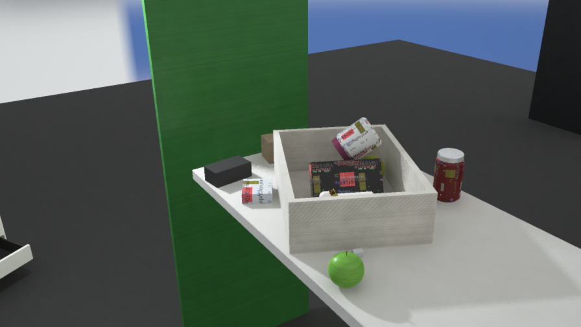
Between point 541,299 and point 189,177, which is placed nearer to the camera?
point 541,299

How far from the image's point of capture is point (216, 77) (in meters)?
1.660

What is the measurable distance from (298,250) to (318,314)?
4.064ft

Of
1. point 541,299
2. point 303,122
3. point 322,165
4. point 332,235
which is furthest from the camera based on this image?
point 303,122

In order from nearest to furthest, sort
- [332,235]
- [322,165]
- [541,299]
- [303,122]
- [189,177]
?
[541,299] < [332,235] < [322,165] < [189,177] < [303,122]

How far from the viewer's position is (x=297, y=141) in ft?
4.641

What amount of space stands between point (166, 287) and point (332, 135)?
1367 mm

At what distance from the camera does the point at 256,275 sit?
2030mm

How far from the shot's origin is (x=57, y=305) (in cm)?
232.6

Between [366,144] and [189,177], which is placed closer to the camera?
[366,144]

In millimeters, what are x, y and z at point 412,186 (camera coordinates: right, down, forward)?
(270, 51, 1185)

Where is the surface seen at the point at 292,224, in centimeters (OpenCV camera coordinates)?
(0.5, 12.1, 106.7)

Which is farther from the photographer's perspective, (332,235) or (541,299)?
(332,235)

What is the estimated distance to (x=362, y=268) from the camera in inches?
38.35

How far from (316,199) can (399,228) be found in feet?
0.618

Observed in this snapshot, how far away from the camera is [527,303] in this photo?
0.943 metres

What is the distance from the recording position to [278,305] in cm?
214.9

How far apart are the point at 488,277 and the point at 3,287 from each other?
88.19 inches

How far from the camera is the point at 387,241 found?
1.107 metres

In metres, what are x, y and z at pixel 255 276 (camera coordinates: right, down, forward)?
(-0.131, 0.426, 2.030)

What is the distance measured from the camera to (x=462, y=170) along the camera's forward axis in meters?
1.255

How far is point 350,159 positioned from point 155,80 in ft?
2.131

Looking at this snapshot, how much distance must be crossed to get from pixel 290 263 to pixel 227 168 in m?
0.386
